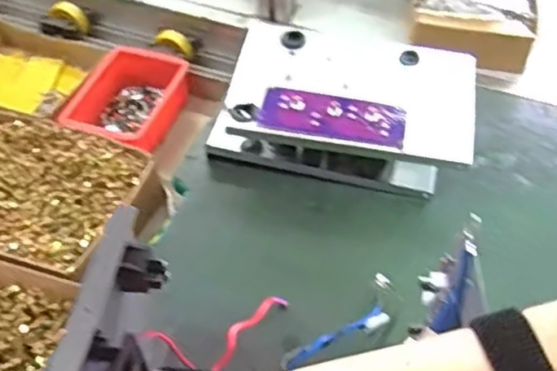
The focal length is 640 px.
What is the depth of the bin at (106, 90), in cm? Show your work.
Edge pixels: (55, 119), (188, 63)
True span ≈ 17.3 cm
Span in the image = √((188 − 55)² + (119 − 63)²) = 144 px
Depth = focal length × true span / span in the image = 640 × 17.3 / 144 = 76.9 cm
